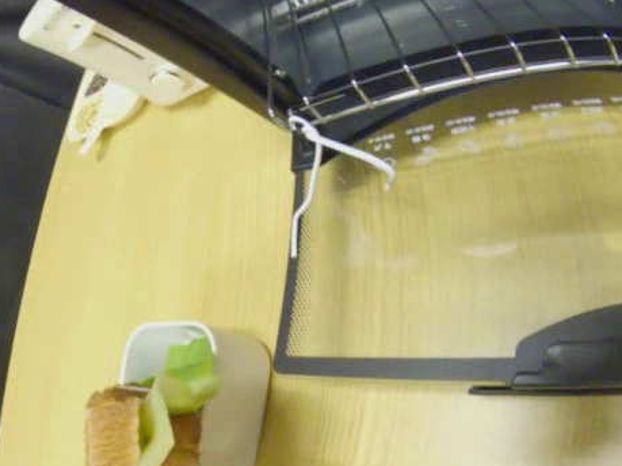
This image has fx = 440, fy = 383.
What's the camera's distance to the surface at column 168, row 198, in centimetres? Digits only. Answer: 33
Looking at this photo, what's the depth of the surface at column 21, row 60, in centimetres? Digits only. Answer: 66
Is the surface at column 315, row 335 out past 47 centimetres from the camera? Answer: no
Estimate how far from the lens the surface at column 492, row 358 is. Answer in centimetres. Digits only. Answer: 16
